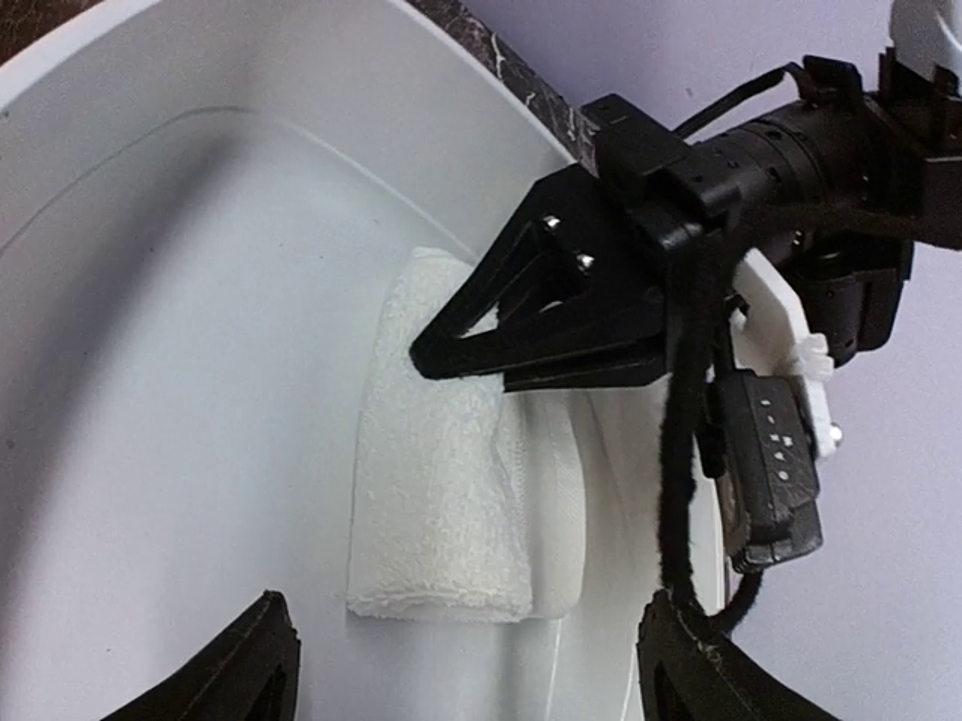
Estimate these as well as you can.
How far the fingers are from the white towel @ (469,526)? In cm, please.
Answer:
About 5.1cm
